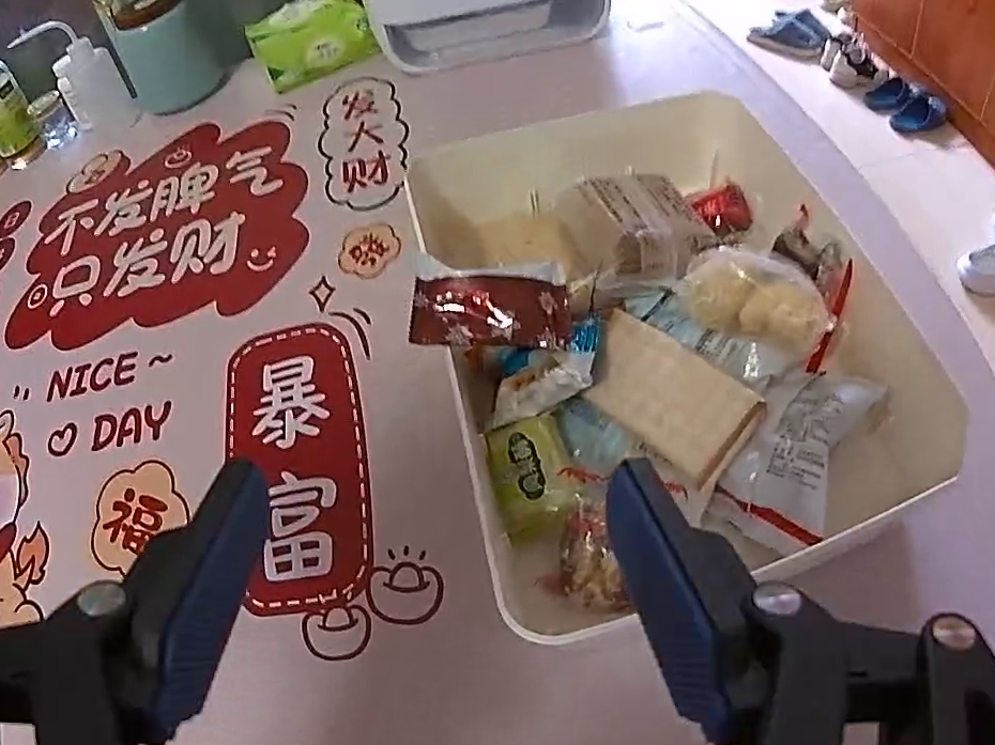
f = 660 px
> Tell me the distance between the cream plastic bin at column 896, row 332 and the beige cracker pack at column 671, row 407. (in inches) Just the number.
5.1
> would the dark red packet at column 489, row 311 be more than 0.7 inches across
Yes
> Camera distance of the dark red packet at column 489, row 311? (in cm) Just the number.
31.1
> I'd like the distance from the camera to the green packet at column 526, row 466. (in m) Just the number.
0.323
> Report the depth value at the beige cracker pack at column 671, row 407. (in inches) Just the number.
11.7
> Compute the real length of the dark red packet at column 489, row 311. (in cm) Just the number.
7.8
